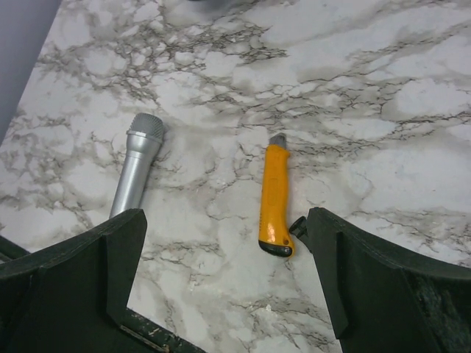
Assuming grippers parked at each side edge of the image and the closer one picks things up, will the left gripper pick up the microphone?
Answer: yes
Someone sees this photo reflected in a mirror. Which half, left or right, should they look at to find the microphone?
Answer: right
